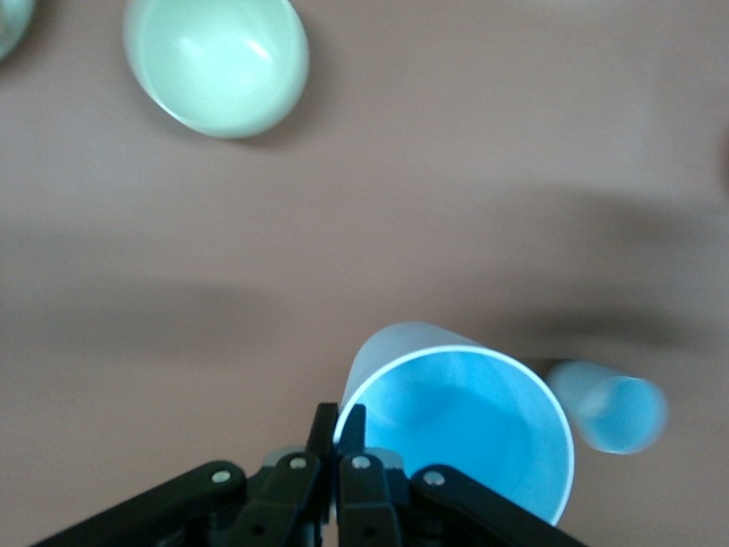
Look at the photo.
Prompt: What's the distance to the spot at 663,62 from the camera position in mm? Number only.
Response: 452

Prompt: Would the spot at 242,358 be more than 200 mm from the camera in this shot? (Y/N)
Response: Y

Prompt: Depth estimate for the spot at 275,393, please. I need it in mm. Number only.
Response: 458

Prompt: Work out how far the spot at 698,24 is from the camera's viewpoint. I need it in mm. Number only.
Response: 450

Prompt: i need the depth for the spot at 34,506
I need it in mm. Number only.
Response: 449

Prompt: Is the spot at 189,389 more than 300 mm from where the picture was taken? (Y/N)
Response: Y

